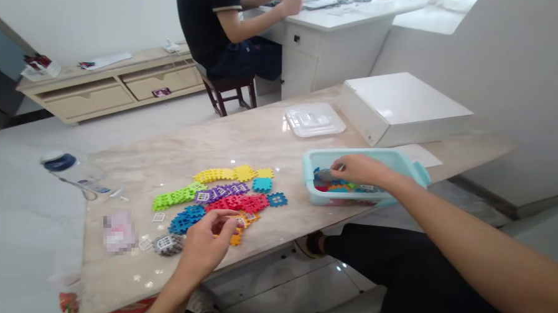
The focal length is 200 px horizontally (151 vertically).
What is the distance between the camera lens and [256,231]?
0.477m

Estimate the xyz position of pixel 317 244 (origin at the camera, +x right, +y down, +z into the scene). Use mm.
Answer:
(130, 394, 644)

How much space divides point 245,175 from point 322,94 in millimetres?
679

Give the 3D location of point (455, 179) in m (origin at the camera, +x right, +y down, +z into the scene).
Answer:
(0.940, 0.177, 1.198)

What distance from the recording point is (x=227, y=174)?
0.603 meters

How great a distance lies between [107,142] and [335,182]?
6.046 ft

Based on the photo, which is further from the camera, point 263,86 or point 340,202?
point 263,86

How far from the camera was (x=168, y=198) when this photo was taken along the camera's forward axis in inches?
20.37

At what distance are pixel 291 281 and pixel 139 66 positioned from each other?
1.980 metres

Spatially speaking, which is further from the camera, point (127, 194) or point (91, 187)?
point (127, 194)

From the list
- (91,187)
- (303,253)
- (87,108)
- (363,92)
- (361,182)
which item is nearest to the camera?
(361,182)

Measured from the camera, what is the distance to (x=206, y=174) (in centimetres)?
59.7

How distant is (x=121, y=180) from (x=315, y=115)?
2.618 ft

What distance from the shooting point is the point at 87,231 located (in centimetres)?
44.8

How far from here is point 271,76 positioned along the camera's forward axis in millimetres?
1274

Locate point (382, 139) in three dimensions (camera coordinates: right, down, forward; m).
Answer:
(0.312, -0.064, 0.676)

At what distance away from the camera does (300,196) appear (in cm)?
56.2

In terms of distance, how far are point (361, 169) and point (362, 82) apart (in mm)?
537

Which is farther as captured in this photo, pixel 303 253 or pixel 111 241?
pixel 303 253

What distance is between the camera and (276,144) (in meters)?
0.734

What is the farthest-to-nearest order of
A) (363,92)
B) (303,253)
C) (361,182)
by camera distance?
(363,92) → (303,253) → (361,182)

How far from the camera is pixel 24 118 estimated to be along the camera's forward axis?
1740 millimetres

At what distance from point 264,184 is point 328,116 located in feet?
1.613
